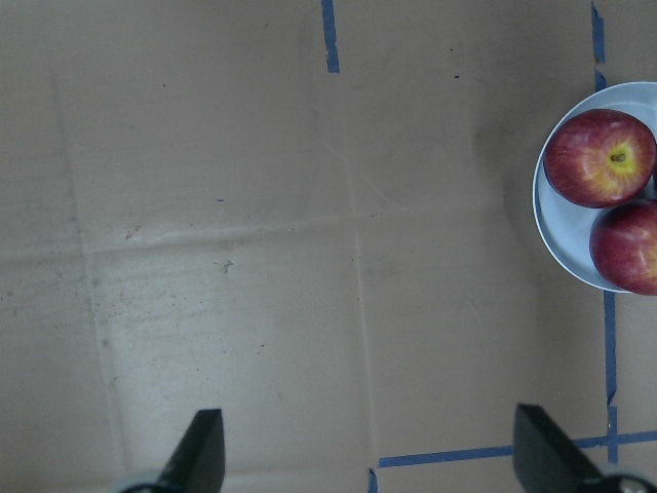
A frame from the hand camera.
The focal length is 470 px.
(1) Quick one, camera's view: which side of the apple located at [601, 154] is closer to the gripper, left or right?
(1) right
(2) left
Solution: 2
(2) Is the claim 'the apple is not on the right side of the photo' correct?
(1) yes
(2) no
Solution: 2
